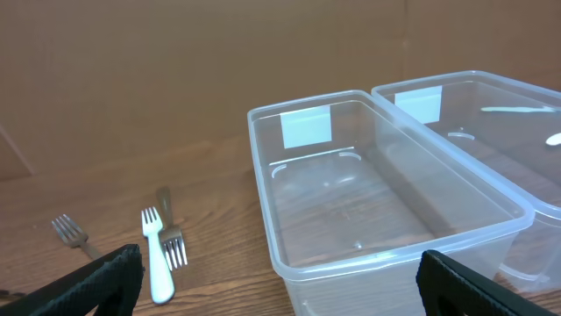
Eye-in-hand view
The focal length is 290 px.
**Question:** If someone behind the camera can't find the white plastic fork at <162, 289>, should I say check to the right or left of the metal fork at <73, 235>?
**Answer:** Right.

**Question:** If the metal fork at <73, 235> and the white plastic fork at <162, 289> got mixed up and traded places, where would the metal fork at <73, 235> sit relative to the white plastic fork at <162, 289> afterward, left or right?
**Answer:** Right.

